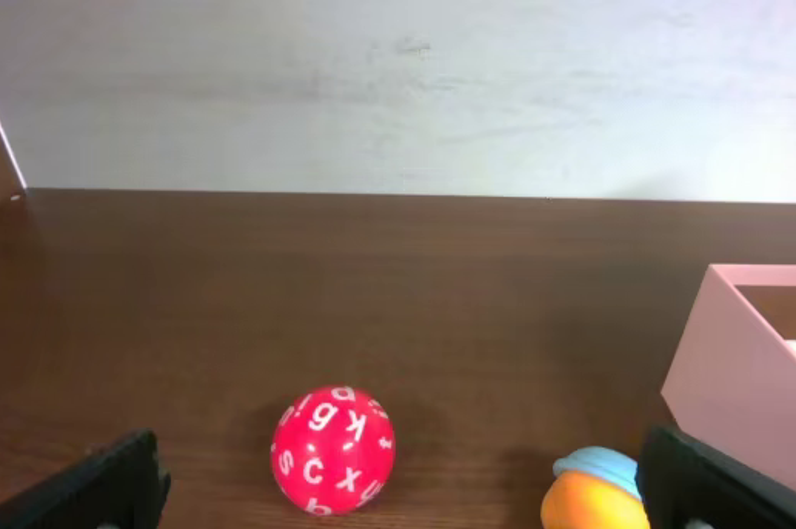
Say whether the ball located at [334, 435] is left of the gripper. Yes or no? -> Yes
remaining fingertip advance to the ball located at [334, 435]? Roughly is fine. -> Close to 103 mm.
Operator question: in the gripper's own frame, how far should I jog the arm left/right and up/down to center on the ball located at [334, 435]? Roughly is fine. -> It's 32 mm to the left and 94 mm down in the gripper's frame.
